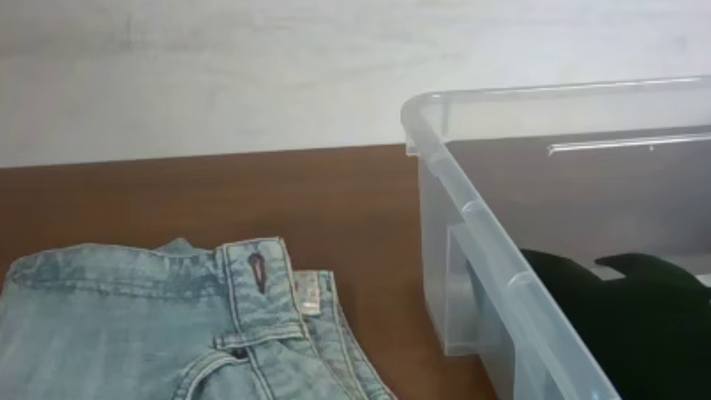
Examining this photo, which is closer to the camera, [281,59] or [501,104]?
[501,104]

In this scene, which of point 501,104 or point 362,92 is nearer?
point 501,104

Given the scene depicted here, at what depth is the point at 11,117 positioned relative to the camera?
1.885 feet

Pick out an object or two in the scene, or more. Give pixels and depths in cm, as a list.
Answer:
- container [510,279]: 19.3 cm

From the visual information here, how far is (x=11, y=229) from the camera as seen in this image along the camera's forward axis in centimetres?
48.4

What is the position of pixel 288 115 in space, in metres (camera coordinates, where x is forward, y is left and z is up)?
(0.609, 0.071, 0.088)

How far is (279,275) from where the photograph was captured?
13.93 inches

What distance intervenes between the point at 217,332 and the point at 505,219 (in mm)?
205

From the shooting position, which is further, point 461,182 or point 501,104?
point 501,104

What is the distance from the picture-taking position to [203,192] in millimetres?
544

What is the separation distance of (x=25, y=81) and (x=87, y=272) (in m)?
0.318

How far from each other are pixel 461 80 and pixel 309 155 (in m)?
0.177

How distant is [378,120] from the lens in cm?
62.3

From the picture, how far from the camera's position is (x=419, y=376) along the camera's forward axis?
33.5 cm

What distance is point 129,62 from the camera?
56.4 centimetres

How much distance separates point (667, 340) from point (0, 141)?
61.8 centimetres

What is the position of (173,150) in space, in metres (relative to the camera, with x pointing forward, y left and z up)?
(0.612, 0.195, 0.052)

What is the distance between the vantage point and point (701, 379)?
238 mm
